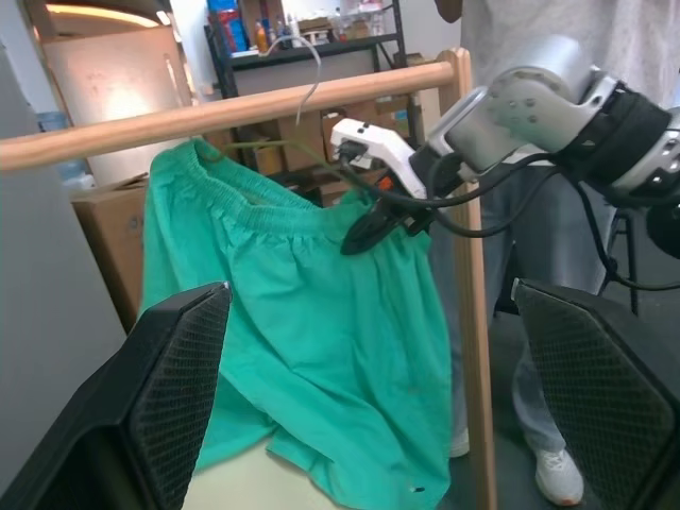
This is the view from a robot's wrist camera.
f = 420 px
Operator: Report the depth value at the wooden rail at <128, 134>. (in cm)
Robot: 34.5
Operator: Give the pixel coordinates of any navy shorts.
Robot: No navy shorts visible.
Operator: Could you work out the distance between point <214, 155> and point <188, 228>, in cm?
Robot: 7.5
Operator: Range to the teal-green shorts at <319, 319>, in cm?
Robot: 41.5
